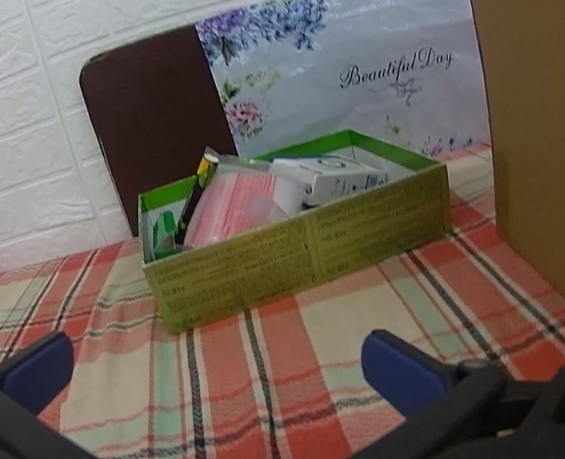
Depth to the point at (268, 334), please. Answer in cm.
34.2

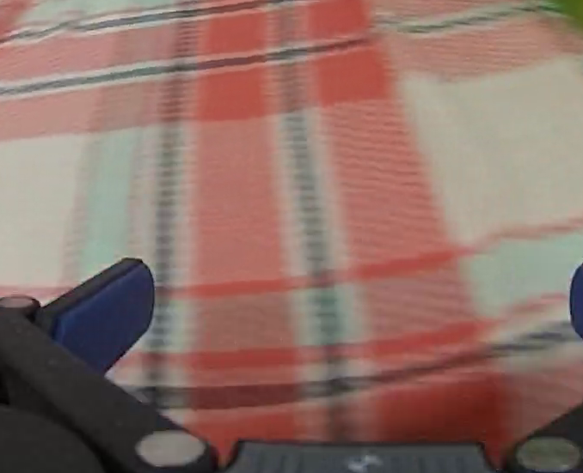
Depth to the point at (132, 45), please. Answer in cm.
29.2

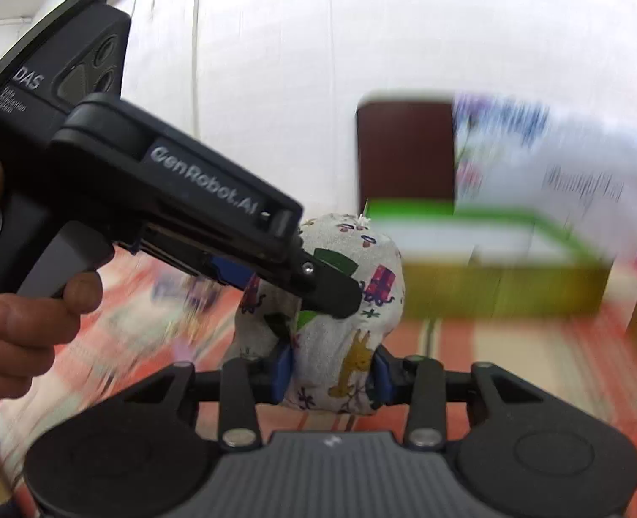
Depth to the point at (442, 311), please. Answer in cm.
28.4

